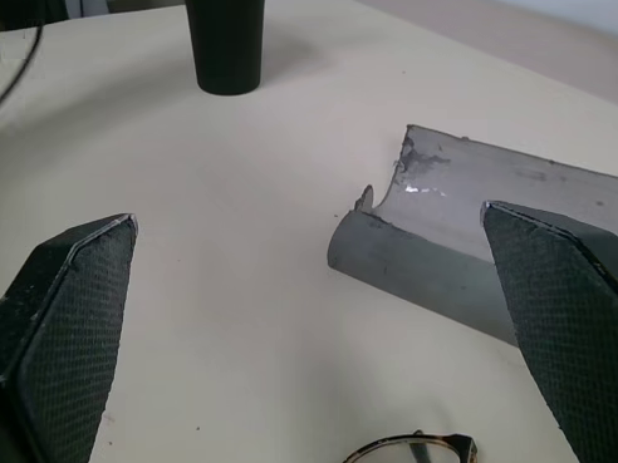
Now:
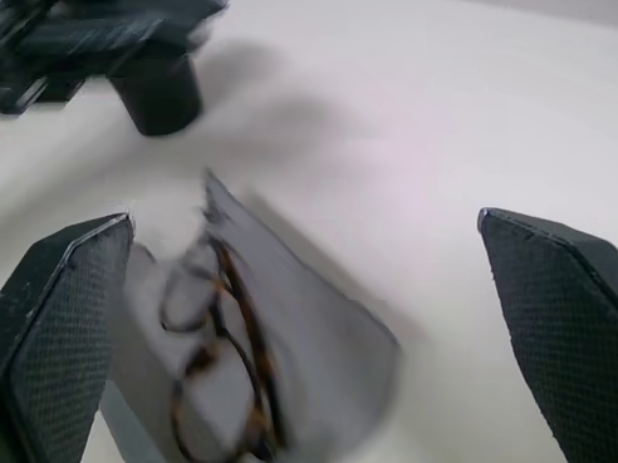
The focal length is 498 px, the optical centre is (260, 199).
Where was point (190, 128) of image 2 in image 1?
[242, 93]
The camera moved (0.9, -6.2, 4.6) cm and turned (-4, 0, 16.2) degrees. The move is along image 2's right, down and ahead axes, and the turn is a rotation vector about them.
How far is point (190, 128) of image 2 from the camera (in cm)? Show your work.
In image 1: (242, 93)
Lens distortion: small
With the camera's turn undone = (242, 93) rotated by (4, 0, -16.2) degrees = (207, 66)
Parallax in y = 66 − 128 = -62 px
Pixels from centre = 66 − 199 = -133 px
Depth = (focal length × move down − pixels from centre × move ahead) / parallax = (498 × (-6.2) − (-133) × 4.6) / (-62) = (-3087.6 − (-611.8)) / (-62) = -2475.8 / (-62) = 39.9 cm
